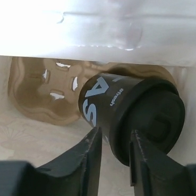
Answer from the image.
From where this photo was taken, how far away is the takeout coffee at <132, 113>? Measure in cm.
Answer:
12.0
Tell which is farther away: the spot at pixel <145, 186> or the tan pulp tray at <36, 95>.
Answer:
tan pulp tray at <36, 95>
I'd like the distance from the camera to the spot at pixel <65, 190>. Measure in cm.
Answer:
5.1
